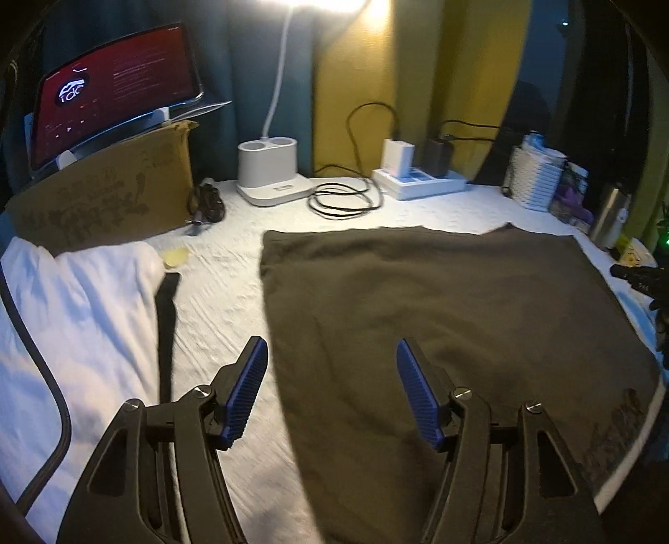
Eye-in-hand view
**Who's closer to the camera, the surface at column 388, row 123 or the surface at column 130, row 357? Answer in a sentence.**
The surface at column 130, row 357 is the nearer one.

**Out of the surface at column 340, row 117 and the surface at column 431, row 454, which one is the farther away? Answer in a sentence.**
The surface at column 340, row 117 sits farther back.

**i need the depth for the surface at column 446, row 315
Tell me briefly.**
Somewhere near 0.206m.

